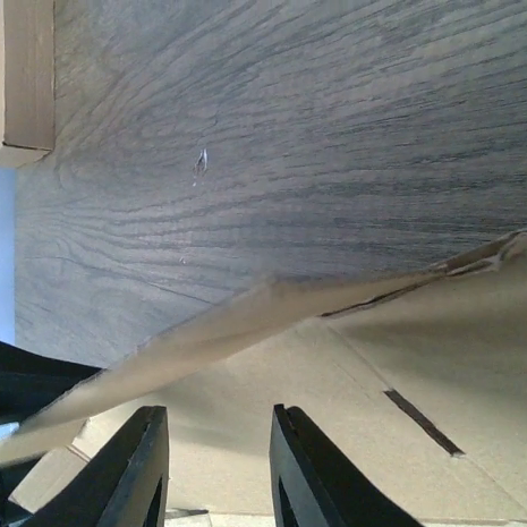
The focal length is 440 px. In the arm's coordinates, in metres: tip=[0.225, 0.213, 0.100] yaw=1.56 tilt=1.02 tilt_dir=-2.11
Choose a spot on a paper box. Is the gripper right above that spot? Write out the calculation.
Paper box: pixel (457, 348)
Spot straight below the gripper: (425, 380)
Error right in the picture ~ 0.010 m
Error up in the picture ~ 0.012 m
Picture right, in the arm's axes = (cos(yaw), sin(yaw)) = (cos(1.56), sin(1.56)) = (0.011, 1.000)
Picture up, in the arm's axes = (-sin(yaw), cos(yaw)) = (-1.000, 0.011)
Move = error right * picture right + error up * picture up = 0.010 * (0.011, 1.000) + 0.012 * (-1.000, 0.011) = (-0.012, 0.010) m
New position = tip + move = (0.225, 0.213) + (-0.012, 0.010) = (0.213, 0.223) m
Distance to move = sqrt((-0.012)**2 + 0.010**2) = 0.016 m
Lined up (within 0.02 m)? 0.016 < 0.02, so yes
